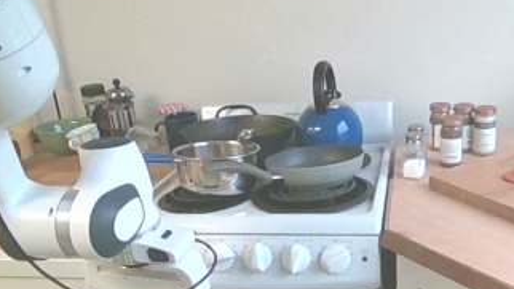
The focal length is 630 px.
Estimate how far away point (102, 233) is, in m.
0.775
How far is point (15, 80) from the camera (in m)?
0.626
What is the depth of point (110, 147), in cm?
82.8
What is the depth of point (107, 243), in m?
0.783
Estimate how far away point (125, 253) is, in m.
0.892
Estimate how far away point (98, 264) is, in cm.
96.6
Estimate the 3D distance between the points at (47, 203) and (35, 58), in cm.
21.9
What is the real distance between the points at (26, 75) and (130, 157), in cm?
22.5
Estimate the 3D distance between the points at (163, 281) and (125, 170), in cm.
19.0
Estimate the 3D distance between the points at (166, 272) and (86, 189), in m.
0.191
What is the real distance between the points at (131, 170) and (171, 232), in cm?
11.7
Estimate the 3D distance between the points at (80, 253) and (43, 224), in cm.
5.7
